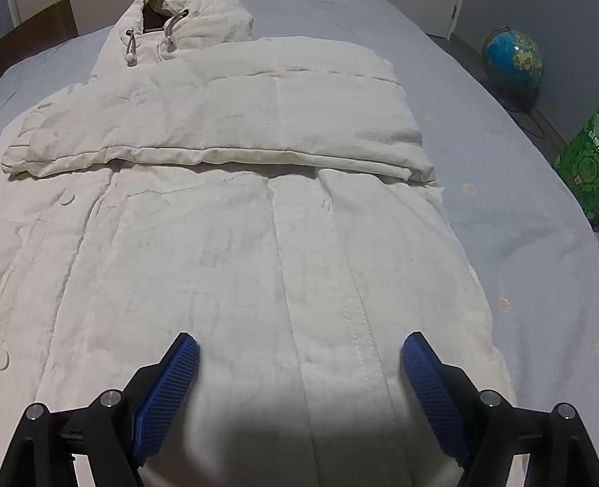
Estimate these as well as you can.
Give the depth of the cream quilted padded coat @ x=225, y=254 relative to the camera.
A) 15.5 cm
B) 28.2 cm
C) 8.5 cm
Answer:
A) 15.5 cm
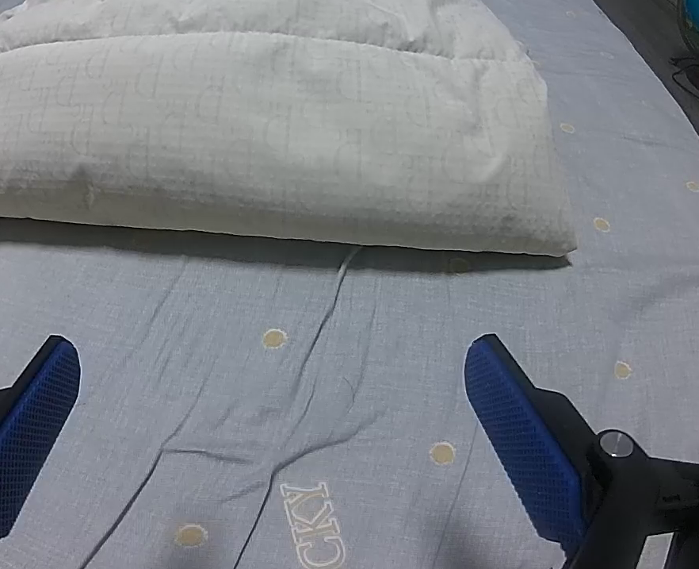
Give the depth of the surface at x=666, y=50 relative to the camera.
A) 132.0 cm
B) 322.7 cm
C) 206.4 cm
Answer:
A) 132.0 cm
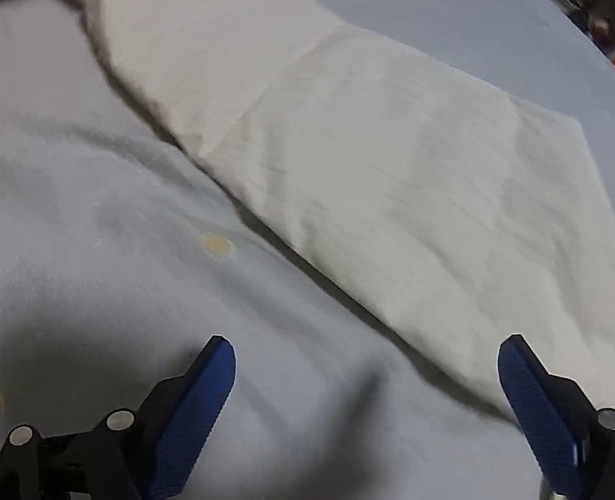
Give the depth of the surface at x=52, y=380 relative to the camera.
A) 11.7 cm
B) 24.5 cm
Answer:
A) 11.7 cm
